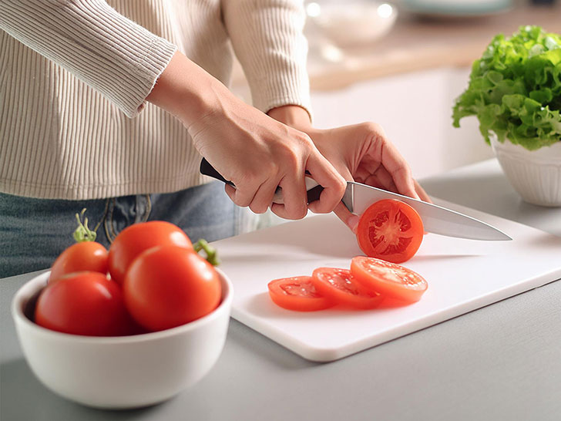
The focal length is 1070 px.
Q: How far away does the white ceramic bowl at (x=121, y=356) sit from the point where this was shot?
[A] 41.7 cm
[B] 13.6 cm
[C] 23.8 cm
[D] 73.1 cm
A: D
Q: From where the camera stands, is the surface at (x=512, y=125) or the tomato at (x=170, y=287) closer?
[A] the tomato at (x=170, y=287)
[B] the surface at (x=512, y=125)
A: A
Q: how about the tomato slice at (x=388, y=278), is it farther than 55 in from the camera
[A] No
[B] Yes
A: A
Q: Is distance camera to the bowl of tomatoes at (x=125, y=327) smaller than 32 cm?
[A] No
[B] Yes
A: A
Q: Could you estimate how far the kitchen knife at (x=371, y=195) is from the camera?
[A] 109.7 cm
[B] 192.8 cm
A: A
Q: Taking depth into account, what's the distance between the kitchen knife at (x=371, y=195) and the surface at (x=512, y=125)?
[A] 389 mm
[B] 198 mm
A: B
